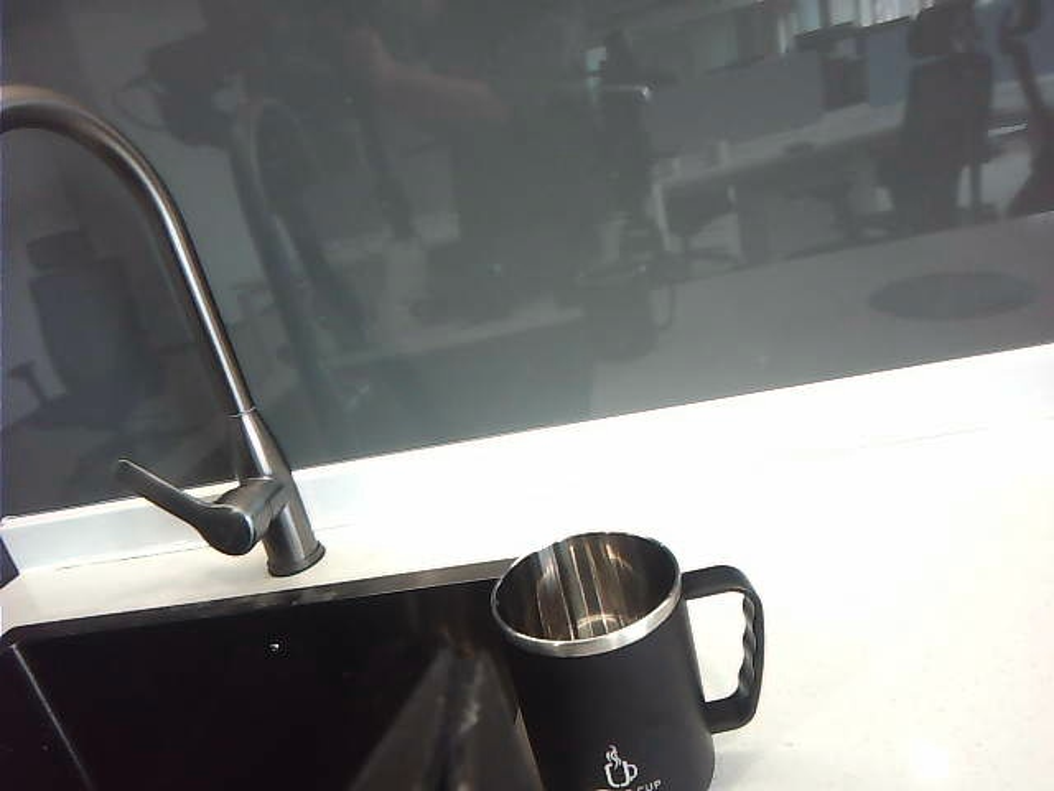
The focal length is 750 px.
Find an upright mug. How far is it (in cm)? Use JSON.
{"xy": [613, 674], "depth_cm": 29.4}
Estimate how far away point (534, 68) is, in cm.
56.7
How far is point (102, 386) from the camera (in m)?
0.685
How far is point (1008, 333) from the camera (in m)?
0.599
